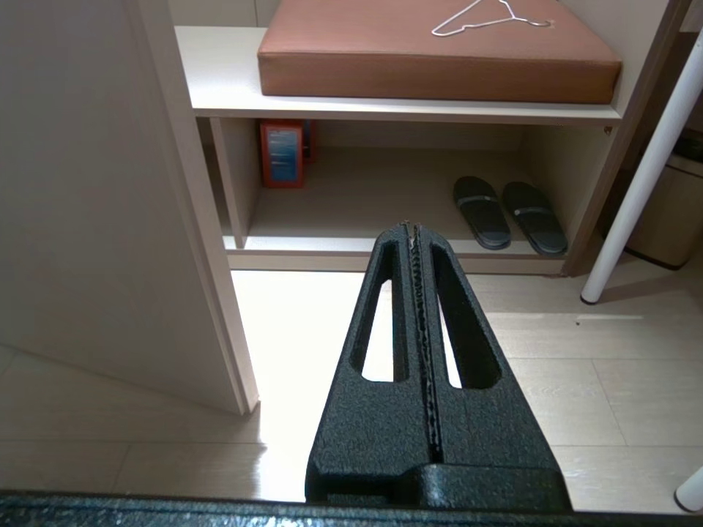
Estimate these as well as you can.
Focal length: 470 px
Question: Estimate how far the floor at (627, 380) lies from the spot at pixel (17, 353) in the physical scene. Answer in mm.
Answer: Somewhere around 1236 millimetres.

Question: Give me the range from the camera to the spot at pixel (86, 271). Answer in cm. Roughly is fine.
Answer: Depth: 71 centimetres.

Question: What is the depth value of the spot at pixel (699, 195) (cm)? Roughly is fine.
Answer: Looks like 103 centimetres.

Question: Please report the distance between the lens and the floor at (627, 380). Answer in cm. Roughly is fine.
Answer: It's 92 centimetres away.

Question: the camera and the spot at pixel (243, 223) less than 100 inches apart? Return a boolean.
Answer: true

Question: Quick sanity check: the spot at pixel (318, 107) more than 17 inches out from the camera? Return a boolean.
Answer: true

